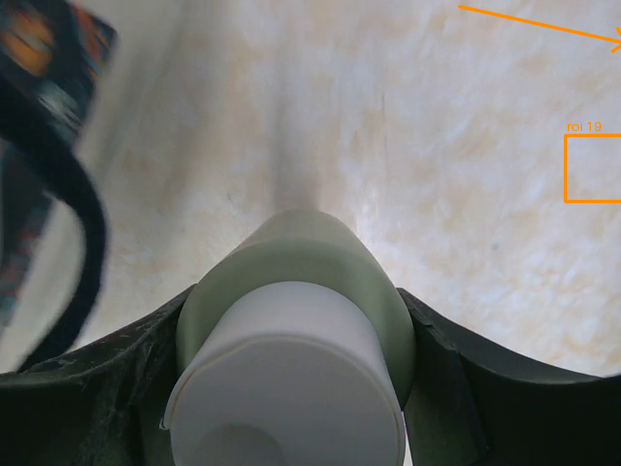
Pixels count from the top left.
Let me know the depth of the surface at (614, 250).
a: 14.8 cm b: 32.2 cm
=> b
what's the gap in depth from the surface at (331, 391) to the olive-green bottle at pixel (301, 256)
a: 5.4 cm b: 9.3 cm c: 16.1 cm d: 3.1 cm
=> d
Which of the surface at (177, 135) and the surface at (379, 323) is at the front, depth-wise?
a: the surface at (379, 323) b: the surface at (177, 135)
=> a
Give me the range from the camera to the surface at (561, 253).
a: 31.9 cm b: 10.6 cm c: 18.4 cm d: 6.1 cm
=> a
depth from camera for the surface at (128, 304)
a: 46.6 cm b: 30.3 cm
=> b
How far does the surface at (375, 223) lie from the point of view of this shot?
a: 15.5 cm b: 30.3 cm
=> b
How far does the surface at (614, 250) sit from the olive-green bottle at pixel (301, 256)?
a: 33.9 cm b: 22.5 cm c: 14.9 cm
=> a
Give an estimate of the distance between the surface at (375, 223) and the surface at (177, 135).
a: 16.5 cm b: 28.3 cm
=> a
